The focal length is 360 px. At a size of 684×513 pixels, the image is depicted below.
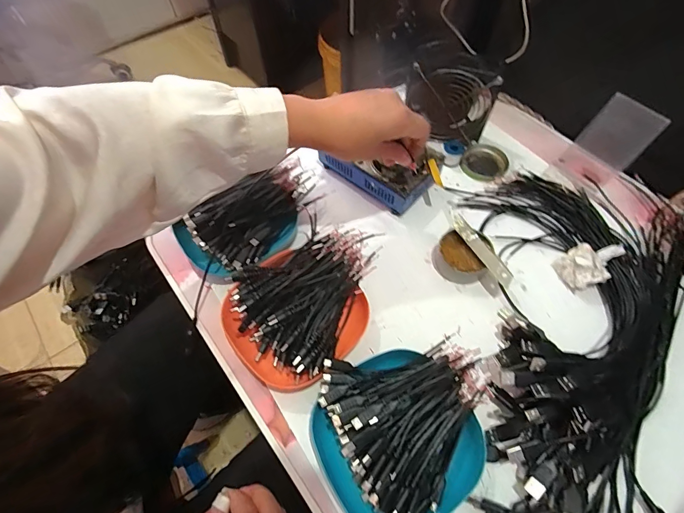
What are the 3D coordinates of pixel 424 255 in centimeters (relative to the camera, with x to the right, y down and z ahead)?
(10.4, -0.2, 45.9)

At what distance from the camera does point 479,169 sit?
537 mm

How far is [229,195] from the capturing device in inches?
17.40

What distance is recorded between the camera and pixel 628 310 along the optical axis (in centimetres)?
38.7

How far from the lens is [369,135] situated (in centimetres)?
33.8

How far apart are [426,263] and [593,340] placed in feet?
0.651

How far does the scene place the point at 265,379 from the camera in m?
0.374

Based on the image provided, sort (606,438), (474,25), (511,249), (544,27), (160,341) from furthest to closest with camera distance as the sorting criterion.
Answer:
(474,25) → (544,27) → (511,249) → (160,341) → (606,438)

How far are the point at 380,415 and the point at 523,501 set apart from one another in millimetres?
150

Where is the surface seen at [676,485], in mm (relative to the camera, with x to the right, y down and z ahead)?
(303, 207, 329)

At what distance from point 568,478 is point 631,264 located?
271mm

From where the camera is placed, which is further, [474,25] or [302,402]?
[474,25]

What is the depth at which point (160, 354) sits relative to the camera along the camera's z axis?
1.307 ft

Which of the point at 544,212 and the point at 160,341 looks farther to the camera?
the point at 544,212

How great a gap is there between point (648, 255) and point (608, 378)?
19.8 centimetres

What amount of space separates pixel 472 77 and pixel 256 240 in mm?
343

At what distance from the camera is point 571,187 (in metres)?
0.503

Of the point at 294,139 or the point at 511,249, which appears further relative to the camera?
the point at 511,249

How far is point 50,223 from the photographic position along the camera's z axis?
0.282 metres

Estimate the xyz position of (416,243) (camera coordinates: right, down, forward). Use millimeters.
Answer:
(95, -16, 466)

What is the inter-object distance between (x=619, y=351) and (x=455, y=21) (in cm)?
54.3

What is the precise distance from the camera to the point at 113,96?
281mm

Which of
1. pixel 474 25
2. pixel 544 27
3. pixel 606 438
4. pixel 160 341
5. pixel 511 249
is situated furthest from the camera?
pixel 474 25
